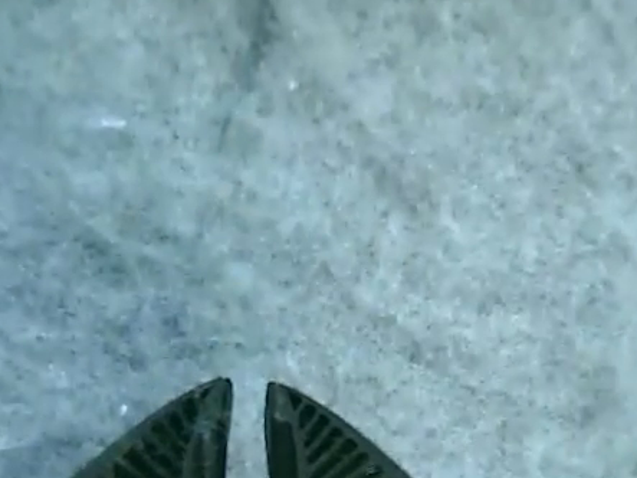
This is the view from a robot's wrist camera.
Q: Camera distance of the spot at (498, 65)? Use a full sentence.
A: The image puts the spot at (498, 65) at a depth of 14.9cm.
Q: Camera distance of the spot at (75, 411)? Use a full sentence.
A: The image puts the spot at (75, 411) at a depth of 12.0cm.
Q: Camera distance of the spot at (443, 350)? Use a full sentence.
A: The image puts the spot at (443, 350) at a depth of 13.8cm.
